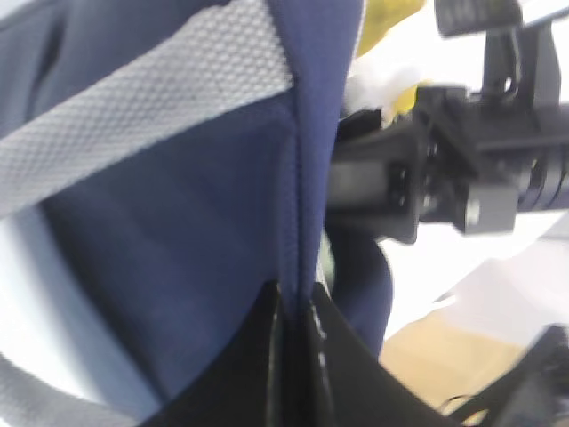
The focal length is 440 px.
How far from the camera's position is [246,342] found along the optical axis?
8.6 centimetres

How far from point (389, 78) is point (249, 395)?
38.6cm

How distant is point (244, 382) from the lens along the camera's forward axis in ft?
0.236

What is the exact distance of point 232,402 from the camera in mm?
66

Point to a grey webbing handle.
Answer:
[152, 125]

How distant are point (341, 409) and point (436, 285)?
41.5 centimetres

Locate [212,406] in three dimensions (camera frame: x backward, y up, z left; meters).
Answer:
(-0.065, -0.031, 0.011)

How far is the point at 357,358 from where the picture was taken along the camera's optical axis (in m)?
0.080

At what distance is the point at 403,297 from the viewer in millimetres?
420

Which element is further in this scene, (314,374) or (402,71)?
(402,71)

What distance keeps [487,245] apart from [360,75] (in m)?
0.258

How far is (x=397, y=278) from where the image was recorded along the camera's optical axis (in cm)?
41.6

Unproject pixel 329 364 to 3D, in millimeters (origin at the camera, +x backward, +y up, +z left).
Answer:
(-78, -29, -8)

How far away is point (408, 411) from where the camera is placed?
6.4 centimetres

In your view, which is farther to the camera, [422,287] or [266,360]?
[422,287]

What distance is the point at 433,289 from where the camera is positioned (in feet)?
1.462

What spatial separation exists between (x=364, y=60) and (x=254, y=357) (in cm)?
35.3
